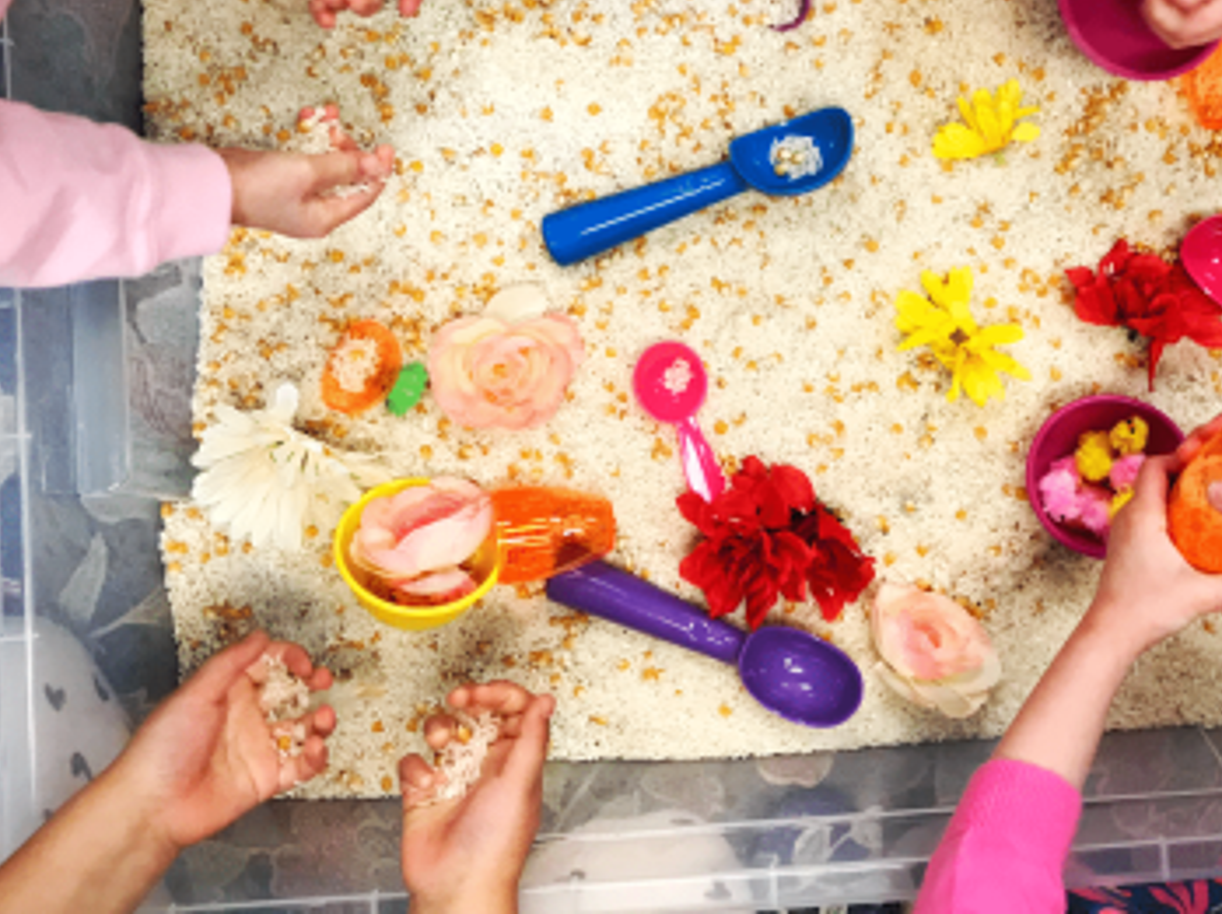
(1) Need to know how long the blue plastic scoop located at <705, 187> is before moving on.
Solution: Around 172 mm long.
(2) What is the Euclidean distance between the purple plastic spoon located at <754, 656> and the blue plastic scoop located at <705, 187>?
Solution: About 251 mm, straight-line.
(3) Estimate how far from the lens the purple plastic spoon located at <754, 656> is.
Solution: It's 792 mm away.
